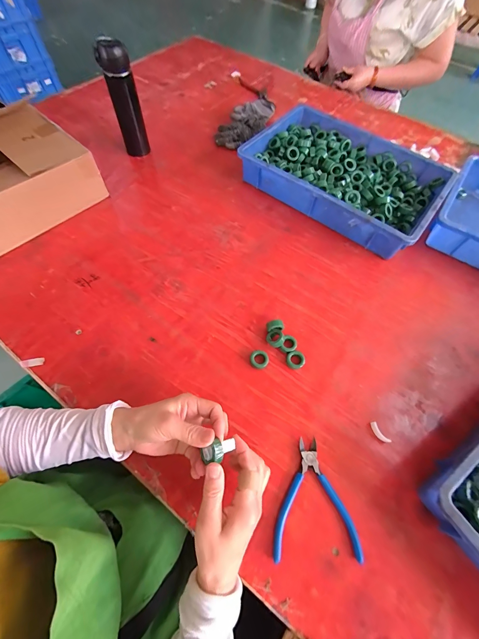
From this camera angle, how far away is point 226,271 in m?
0.555

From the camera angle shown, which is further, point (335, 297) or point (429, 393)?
point (335, 297)

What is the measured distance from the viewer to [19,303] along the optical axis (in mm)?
499

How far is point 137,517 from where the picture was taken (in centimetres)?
38.0

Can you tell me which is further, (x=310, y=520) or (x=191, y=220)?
(x=191, y=220)

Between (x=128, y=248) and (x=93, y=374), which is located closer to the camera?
(x=93, y=374)

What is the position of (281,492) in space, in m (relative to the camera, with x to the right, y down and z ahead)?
(0.058, 0.240, 0.377)

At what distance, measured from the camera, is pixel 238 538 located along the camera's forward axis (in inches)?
11.00

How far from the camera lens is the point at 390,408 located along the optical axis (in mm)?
436

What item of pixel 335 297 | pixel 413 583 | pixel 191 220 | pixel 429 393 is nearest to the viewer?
pixel 413 583

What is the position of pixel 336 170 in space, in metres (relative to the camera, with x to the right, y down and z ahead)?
(0.232, -0.353, 0.645)

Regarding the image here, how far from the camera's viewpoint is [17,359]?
45.5 cm

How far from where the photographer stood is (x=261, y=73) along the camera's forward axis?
0.986 metres

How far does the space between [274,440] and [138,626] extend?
0.903 feet

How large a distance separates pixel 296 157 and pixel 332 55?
0.798 metres

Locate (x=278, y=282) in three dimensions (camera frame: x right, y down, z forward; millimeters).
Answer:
(80, -74, 549)

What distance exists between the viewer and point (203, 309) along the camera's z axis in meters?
0.507

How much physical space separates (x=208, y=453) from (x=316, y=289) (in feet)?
1.207

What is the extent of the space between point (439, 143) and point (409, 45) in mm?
453

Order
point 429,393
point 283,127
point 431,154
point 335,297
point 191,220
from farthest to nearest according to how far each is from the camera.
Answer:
point 431,154 → point 283,127 → point 191,220 → point 335,297 → point 429,393

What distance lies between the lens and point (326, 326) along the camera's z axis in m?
0.505

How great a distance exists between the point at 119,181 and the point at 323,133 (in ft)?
1.714

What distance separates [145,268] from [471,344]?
24.95 inches
